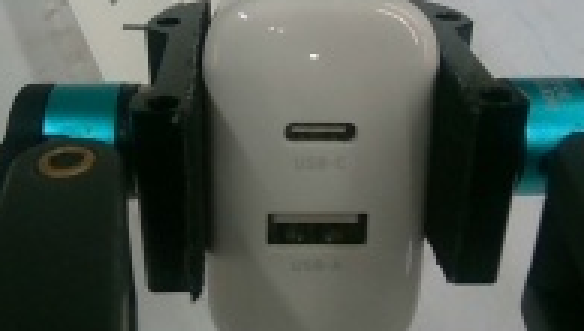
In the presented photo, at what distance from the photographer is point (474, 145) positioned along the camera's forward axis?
8.7 cm

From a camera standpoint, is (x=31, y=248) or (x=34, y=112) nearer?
(x=31, y=248)

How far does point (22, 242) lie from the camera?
63 mm

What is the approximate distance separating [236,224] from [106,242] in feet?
0.125

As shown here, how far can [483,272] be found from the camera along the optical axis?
0.096m

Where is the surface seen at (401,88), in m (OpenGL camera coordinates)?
(0.016, 0.011, -0.094)

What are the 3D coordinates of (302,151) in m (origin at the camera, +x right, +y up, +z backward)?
(0.001, 0.002, -0.096)

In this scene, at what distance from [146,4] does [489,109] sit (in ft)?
0.504

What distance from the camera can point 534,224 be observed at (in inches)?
8.84

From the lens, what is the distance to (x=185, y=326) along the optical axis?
0.212 m

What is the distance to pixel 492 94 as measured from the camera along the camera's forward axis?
88 mm

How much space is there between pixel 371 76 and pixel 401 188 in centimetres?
1.8

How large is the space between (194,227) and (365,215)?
0.026m

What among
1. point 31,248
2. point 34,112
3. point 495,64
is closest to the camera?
point 31,248

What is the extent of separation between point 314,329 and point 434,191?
2.9 centimetres

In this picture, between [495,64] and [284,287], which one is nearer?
[284,287]

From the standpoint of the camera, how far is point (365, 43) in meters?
0.091

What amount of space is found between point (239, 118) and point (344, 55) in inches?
0.69

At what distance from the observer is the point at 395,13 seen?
0.091 m

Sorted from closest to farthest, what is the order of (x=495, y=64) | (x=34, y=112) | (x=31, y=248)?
(x=31, y=248)
(x=34, y=112)
(x=495, y=64)

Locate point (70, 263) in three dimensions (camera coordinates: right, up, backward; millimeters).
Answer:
(-21, -9, -61)

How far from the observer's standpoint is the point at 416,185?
100 millimetres
